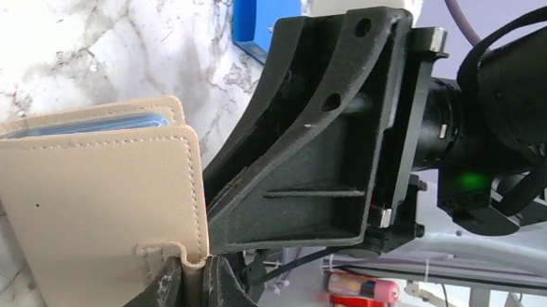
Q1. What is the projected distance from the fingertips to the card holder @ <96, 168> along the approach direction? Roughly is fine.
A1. 2 cm

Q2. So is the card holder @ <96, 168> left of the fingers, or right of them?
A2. left

